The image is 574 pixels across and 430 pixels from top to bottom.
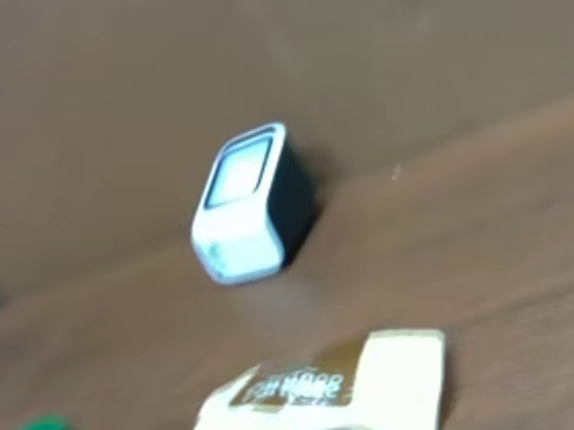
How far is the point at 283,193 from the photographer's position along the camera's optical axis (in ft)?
1.972

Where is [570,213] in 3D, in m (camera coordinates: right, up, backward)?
(0.188, 0.001, -0.421)

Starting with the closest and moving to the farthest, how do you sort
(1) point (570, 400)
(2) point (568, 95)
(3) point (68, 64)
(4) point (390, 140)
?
(1) point (570, 400), (2) point (568, 95), (4) point (390, 140), (3) point (68, 64)

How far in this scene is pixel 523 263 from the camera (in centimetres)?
40.9

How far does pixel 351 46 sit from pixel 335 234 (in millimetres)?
173

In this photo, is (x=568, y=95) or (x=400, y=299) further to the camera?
(x=568, y=95)

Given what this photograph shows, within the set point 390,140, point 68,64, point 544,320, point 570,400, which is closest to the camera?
point 570,400

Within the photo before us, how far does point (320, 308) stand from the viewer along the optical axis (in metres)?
0.505

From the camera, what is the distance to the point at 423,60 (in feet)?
1.959

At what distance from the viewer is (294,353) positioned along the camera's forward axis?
47.4 centimetres

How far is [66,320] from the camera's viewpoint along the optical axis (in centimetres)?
80.4

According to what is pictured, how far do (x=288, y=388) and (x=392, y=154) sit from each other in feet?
1.211

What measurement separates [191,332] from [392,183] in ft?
0.743

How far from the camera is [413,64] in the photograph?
60.3cm

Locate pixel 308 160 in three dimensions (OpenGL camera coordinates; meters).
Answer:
(0.025, 0.056, -0.705)

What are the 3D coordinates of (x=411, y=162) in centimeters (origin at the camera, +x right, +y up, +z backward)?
(12.0, 5.0, -63.2)

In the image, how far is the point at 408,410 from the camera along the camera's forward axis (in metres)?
0.325

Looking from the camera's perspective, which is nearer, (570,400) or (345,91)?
(570,400)

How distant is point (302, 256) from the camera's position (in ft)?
1.951

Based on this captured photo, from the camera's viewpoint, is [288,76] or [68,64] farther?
[68,64]

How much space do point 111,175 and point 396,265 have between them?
17.58 inches

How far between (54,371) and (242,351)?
27.5 cm

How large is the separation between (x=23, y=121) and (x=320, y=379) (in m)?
0.611
